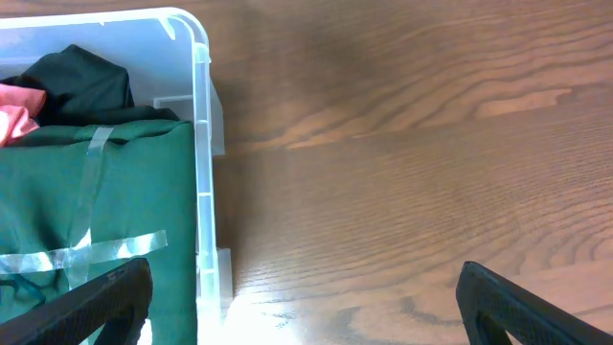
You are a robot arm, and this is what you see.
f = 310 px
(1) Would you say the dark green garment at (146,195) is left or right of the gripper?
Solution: Left
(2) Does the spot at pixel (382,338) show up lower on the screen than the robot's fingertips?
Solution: Yes
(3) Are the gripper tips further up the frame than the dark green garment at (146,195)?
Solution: No
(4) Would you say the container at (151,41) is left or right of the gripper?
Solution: Left
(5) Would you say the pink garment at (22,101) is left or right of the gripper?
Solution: Left
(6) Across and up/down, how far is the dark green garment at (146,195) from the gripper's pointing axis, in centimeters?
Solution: Left: 10.5 centimeters, down: 2.8 centimeters
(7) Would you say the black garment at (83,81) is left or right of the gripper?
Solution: Left
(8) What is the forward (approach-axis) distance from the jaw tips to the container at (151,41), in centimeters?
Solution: 19.9 centimeters
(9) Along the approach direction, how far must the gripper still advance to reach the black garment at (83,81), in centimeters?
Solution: 19.2 centimeters
